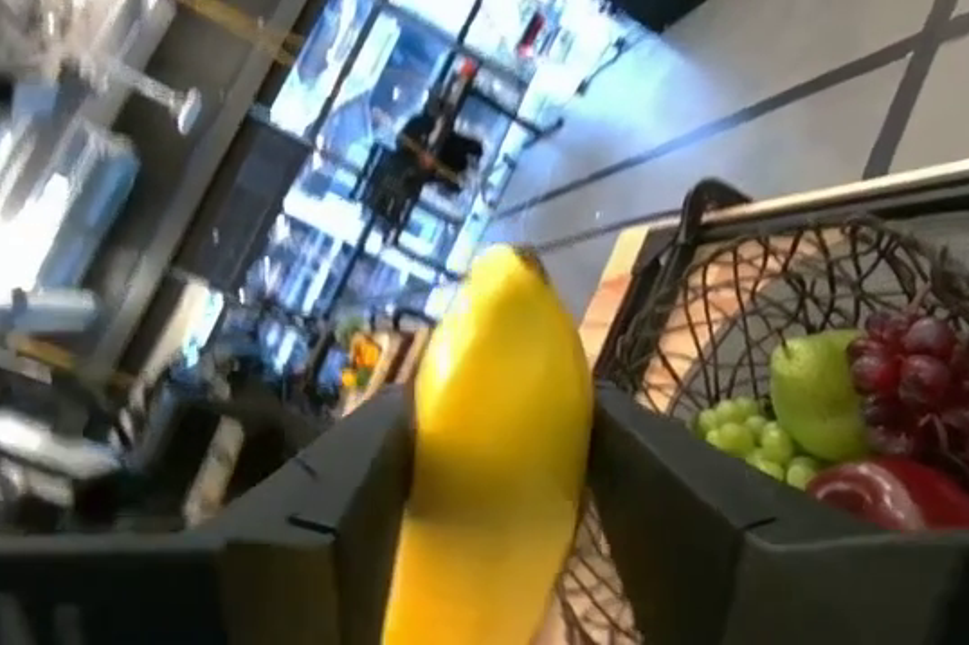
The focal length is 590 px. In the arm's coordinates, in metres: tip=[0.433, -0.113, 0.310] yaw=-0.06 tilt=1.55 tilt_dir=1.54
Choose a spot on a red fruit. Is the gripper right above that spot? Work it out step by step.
Red fruit: at (870, 487)
Where the gripper would land: right of the image
Gap right in the image ≈ -0.009 m
Gap up in the image ≈ 0.118 m
Image right, in the arm's axes = (cos(yaw), sin(yaw)) = (cos(-0.06), sin(-0.06)) = (0.998, -0.060)
Image up, in the arm's axes = (-sin(yaw), cos(yaw)) = (0.060, 0.998)
Move = gap right × image right + gap up × image up = -0.009 × (0.998, -0.060) + 0.118 × (0.060, 0.998) = (-0.002, 0.118) m
New position = tip + move = (0.433, -0.113) + (-0.002, 0.118) = (0.431, 0.005) m
Length of the move = √((-0.002)² + 0.118²) = 0.118 m
Lined up (within 0.02 m)? 0.118 ≥ 0.02, so no
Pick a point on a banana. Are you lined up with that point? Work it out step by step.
Banana: at (499, 386)
Where the gripper would land: right of the image
Gap right in the image ≈ 0.012 m (measured parallel to the ground, though from here the point appears left of the landing spot)
Gap up in the image ≈ -0.014 m
Image right, in the arm's axes = (cos(yaw), sin(yaw)) = (cos(-0.06), sin(-0.06)) = (0.998, -0.060)
Image up, in the arm's axes = (-sin(yaw), cos(yaw)) = (0.060, 0.998)
Move = gap right × image right + gap up × image up = 0.012 × (0.998, -0.060) + (-0.014) × (0.060, 0.998) = (0.011, -0.015) m
New position = tip + move = (0.433, -0.113) + (0.011, -0.015) = (0.444, -0.128) m
Length of the move = √(0.011² + (-0.015)²) = 0.019 m
Lined up (within 0.02 m)? 0.019 < 0.02, so yes
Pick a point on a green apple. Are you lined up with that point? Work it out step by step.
Green apple: at (818, 386)
Where the gripper would land: right of the image
Gap right in the image ≈ 0.007 m (measured parallel to the ground, though from here the point appears left of the landing spot)
Gap up in the image ≈ 0.196 m
Image right, in the arm's axes = (cos(yaw), sin(yaw)) = (cos(-0.06), sin(-0.06)) = (0.998, -0.060)
Image up, in the arm's axes = (-sin(yaw), cos(yaw)) = (0.060, 0.998)
Move = gap right × image right + gap up × image up = 0.007 × (0.998, -0.060) + 0.196 × (0.060, 0.998) = (0.019, 0.195) m
New position = tip + move = (0.433, -0.113) + (0.019, 0.195) = (0.452, 0.082) m
Length of the move = √(0.019² + 0.195²) = 0.196 m
Lined up (within 0.02 m)? 0.196 ≥ 0.02, so no
